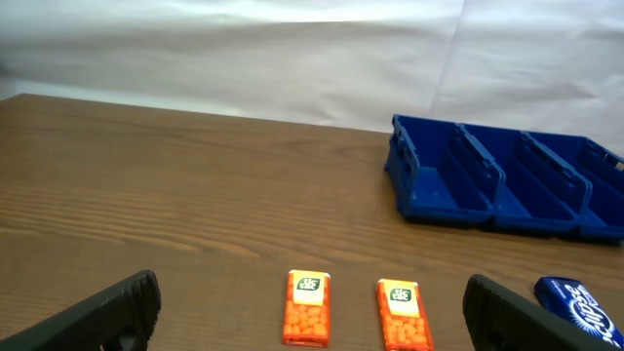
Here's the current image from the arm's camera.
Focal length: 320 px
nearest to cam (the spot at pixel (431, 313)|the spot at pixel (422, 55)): spot at pixel (431, 313)
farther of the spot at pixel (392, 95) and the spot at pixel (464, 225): spot at pixel (392, 95)
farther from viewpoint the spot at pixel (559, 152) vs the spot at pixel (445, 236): spot at pixel (559, 152)
